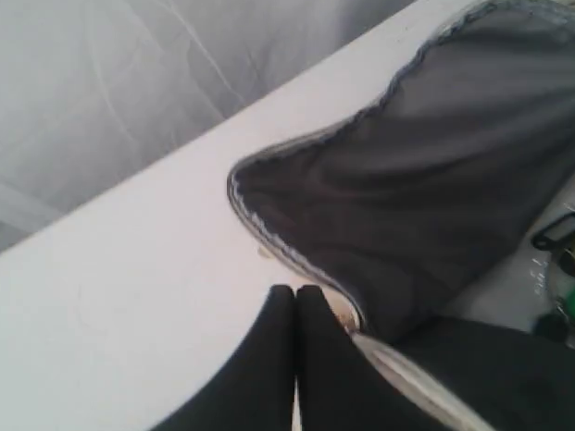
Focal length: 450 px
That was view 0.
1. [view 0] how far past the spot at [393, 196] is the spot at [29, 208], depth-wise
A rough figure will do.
around 26 centimeters
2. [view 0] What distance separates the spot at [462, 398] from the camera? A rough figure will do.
around 25 centimeters
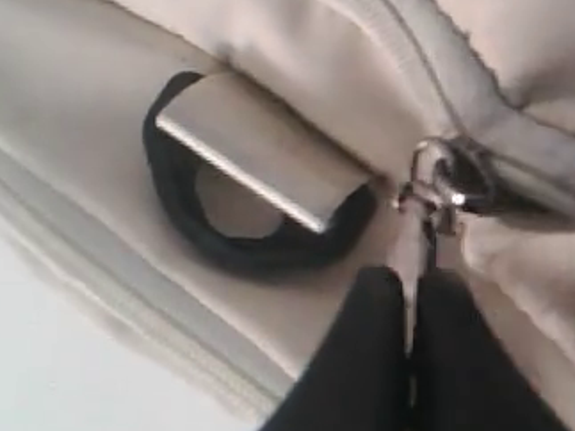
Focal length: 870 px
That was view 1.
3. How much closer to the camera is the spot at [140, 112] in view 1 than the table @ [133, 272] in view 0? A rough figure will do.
34 centimeters
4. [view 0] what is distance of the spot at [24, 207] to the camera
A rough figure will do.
around 65 centimeters
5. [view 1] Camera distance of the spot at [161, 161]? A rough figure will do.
around 17 centimeters
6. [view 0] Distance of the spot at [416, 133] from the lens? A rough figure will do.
around 39 centimeters
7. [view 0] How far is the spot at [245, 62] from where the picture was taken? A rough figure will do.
around 64 centimeters
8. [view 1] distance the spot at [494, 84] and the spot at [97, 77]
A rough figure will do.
around 9 centimeters
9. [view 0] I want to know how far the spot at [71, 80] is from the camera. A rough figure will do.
around 54 centimeters
